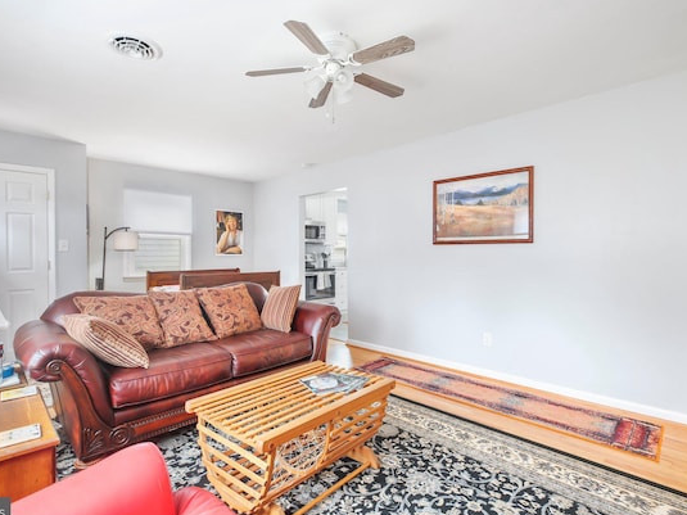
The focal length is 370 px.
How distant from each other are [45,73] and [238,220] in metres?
3.70

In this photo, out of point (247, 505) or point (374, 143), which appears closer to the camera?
point (247, 505)

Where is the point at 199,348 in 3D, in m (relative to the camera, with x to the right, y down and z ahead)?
(-0.98, 0.62, 2.49)

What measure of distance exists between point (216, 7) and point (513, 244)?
287cm

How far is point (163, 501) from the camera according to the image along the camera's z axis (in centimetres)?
83

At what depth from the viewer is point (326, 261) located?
22.6 feet

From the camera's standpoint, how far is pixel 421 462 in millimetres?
2017

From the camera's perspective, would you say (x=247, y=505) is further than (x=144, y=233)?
No

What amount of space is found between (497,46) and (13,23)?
2680 millimetres

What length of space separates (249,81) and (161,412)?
2225 millimetres

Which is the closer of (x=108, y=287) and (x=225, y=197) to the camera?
(x=108, y=287)

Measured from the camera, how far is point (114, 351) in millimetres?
2014

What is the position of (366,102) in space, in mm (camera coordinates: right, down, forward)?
(183, -1260, 2980)

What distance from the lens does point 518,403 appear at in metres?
2.87

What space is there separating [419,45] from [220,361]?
7.57ft

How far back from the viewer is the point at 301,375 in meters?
2.20

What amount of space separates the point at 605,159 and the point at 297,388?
280cm

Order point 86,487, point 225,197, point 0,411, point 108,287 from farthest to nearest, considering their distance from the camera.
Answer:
1. point 225,197
2. point 108,287
3. point 0,411
4. point 86,487

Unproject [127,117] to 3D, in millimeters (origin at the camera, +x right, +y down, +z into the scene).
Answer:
(-1934, -1254, 3229)

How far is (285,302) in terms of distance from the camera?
313 cm

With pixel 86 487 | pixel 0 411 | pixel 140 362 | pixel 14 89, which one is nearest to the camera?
pixel 86 487

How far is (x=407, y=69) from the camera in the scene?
246cm

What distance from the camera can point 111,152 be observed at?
172 inches
